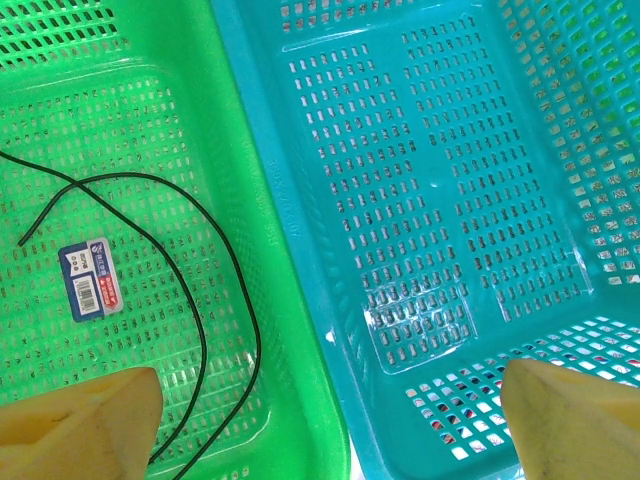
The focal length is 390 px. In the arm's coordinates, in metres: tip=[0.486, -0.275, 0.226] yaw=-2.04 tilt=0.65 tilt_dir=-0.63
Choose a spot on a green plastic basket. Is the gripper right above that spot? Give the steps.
Green plastic basket: pixel (120, 120)
Where the gripper would land: (305, 348)
Error right in the picture ≈ -0.135 m
Error up in the picture ≈ 0.162 m
Picture right, in the arm's axes = (cos(yaw), sin(yaw)) = (cos(-2.04), sin(-2.04)) = (-0.452, -0.892)
Picture up, in the arm's axes = (-sin(yaw), cos(yaw)) = (0.892, -0.452)
Move = error right × picture right + error up × picture up = -0.135 × (-0.452, -0.892) + 0.162 × (0.892, -0.452) = (0.206, 0.047) m
Target = tip + move = (0.486, -0.275) + (0.206, 0.047) = (0.692, -0.228) m
Length of the move = √(0.206² + 0.047²) = 0.211 m
Lined up (within 0.02 m)? 0.211 ≥ 0.02, so no
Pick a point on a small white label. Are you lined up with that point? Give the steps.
Small white label: pixel (90, 282)
Where the gripper would land: (305, 348)
Error right in the picture ≈ -0.147 m
Error up in the picture ≈ 0.040 m
Picture right, in the arm's axes = (cos(yaw), sin(yaw)) = (cos(-2.04), sin(-2.04)) = (-0.452, -0.892)
Picture up, in the arm's axes = (-sin(yaw), cos(yaw)) = (0.892, -0.452)
Move = error right × picture right + error up × picture up = -0.147 × (-0.452, -0.892) + 0.040 × (0.892, -0.452) = (0.102, 0.113) m
Target = tip + move = (0.486, -0.275) + (0.102, 0.113) = (0.588, -0.162) m
Length of the move = √(0.102² + 0.113²) = 0.152 m
Lined up (within 0.02 m)? 0.152 ≥ 0.02, so no
